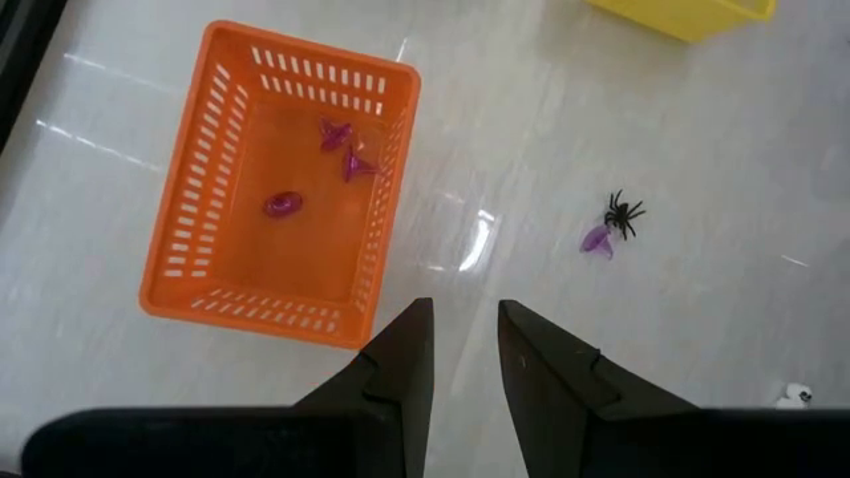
Q: If you stood behind the camera looking the way it points, which hand would be on the side of the black spider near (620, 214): right or left?
A: Right
Q: Suppose a robot drags the black spider a little to the left. Relative to the image, is that toward the centre or away from the centre?
A: Toward the centre
